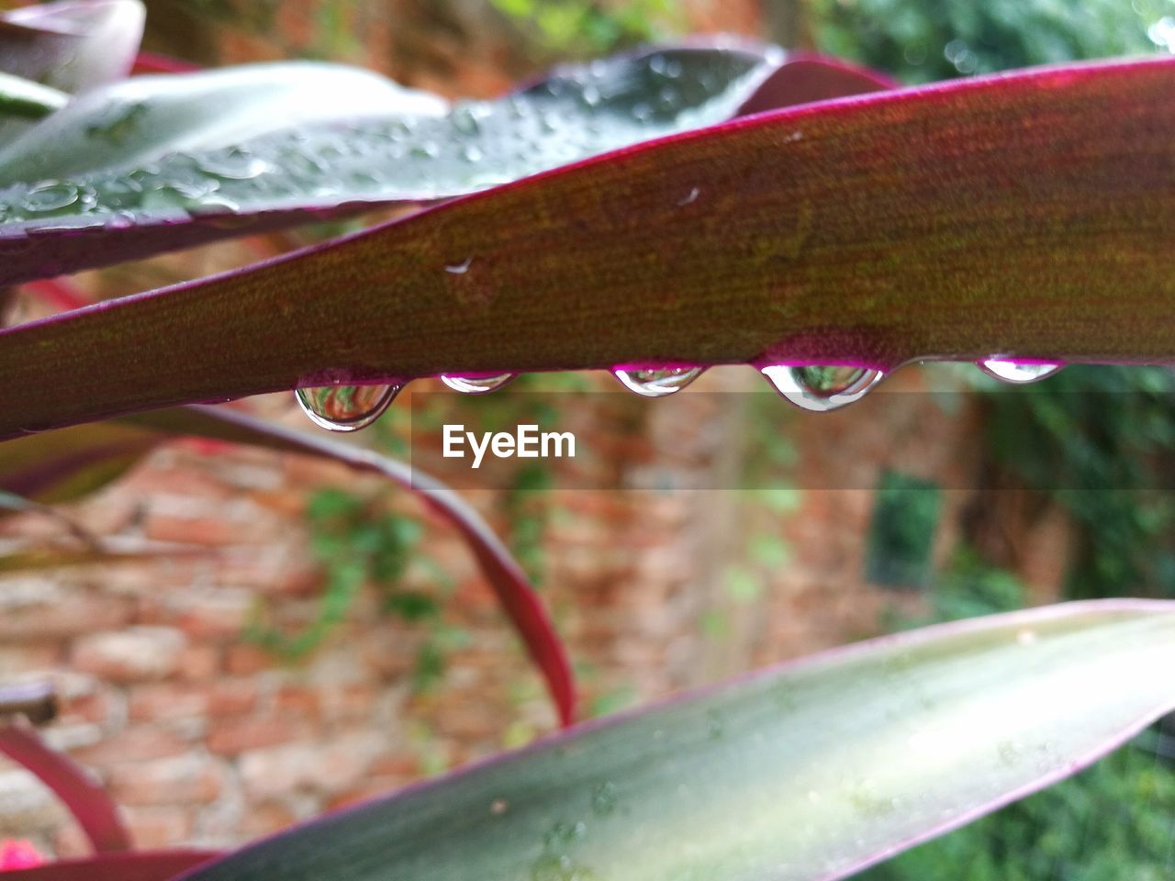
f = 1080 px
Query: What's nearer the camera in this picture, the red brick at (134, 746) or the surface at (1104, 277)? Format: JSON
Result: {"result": "surface at (1104, 277)"}
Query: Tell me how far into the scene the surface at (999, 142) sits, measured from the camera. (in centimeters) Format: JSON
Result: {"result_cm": 52.0}
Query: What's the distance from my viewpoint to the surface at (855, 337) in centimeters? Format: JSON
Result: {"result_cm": 53.4}
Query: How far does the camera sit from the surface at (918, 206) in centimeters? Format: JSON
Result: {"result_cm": 52.3}
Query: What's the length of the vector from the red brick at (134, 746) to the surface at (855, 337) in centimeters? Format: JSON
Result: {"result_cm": 195.4}
